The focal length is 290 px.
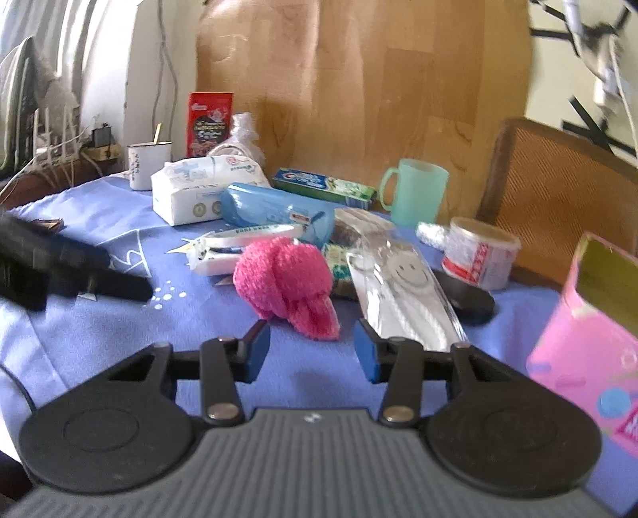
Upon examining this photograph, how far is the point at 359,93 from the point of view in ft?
1.670

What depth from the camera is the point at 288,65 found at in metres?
0.554

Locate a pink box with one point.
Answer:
(594, 351)

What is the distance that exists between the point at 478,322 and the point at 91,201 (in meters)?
0.574

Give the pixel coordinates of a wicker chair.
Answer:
[558, 175]

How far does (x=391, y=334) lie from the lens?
0.183 m

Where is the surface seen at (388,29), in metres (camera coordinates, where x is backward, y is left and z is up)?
(-0.428, -0.149, 0.428)

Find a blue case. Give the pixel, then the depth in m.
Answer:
(275, 211), 0.331 m

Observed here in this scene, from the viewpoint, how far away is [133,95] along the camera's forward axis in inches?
25.88

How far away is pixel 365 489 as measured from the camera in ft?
0.119

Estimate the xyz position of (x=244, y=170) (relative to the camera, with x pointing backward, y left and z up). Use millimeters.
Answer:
(-394, 89, 118)

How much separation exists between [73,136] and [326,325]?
0.908 m

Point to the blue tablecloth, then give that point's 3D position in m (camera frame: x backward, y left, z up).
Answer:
(120, 339), at (-0.164, 0.126, -0.056)

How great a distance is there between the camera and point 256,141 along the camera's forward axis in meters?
0.659

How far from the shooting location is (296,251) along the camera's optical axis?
0.623ft

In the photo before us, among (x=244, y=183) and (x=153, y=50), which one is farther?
(x=153, y=50)

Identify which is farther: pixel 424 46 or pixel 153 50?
pixel 153 50

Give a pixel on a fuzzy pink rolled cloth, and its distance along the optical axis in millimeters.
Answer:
(288, 284), 185 millimeters

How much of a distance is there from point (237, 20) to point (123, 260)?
0.659 m

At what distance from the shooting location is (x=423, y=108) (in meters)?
0.464

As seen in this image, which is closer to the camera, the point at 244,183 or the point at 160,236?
the point at 160,236

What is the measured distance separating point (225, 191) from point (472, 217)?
0.410m
